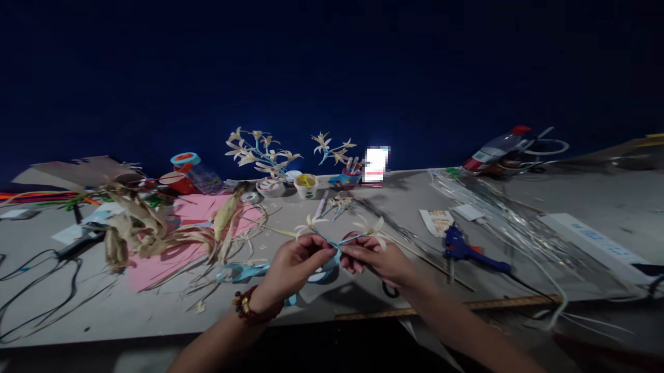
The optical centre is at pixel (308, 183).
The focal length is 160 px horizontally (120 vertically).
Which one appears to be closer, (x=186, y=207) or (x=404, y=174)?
(x=186, y=207)

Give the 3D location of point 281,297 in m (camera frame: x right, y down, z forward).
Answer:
(-0.034, 0.188, 0.202)

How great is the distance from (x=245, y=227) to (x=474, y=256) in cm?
56.8

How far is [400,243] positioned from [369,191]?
0.22 metres

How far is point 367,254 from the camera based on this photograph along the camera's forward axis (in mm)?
220

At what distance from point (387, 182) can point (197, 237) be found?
62.7 centimetres

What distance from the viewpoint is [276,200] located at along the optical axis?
1.764 ft

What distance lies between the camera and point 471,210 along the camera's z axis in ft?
1.54

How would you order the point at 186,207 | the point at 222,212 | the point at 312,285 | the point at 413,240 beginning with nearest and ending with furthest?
the point at 312,285
the point at 413,240
the point at 222,212
the point at 186,207

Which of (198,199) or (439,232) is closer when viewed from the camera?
(439,232)

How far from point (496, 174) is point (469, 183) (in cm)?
15.1

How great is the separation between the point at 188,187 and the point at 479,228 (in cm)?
89.6

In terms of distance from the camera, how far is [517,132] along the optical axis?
0.45 metres

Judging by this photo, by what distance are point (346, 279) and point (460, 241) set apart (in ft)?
0.99

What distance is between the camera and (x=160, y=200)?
53.9 cm

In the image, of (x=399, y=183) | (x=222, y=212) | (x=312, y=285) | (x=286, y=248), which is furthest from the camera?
(x=399, y=183)

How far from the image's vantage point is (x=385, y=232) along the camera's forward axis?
43.6 cm

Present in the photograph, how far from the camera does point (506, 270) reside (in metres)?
0.34

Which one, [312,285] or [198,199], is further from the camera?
[198,199]

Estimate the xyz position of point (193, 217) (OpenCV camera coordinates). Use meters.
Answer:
(-0.350, 0.132, 0.489)

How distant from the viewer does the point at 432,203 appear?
503 mm

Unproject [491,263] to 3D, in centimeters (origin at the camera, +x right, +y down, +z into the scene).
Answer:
(39.7, 22.7, 35.3)

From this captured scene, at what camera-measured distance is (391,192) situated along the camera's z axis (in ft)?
1.80
